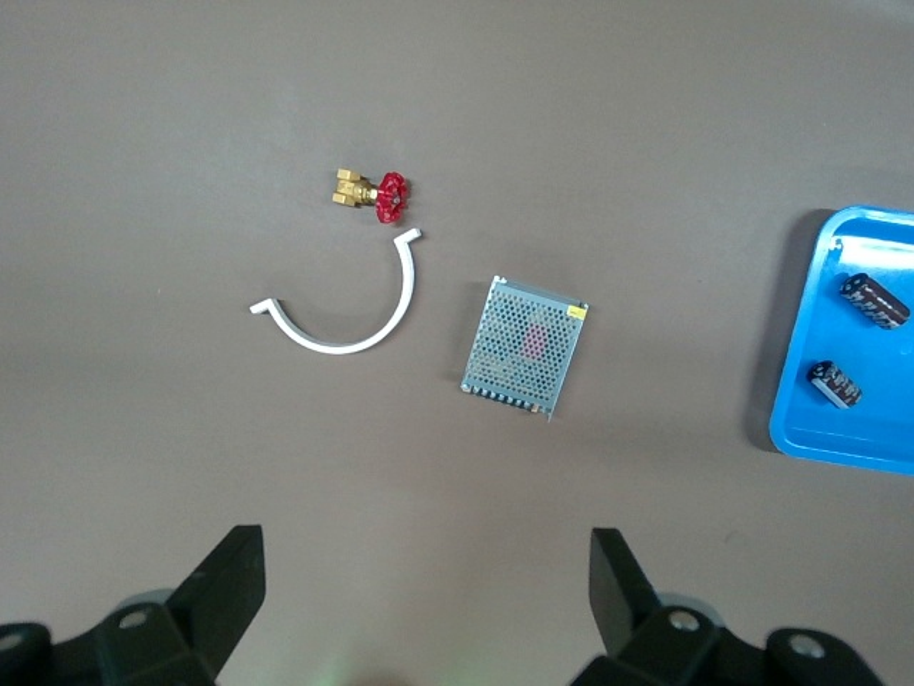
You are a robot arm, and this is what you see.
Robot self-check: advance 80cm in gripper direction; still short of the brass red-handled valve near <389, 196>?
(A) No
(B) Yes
A
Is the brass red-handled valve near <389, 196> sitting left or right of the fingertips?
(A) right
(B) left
B
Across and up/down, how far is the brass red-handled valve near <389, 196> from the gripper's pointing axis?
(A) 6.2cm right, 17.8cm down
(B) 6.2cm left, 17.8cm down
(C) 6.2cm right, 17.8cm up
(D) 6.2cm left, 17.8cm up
D
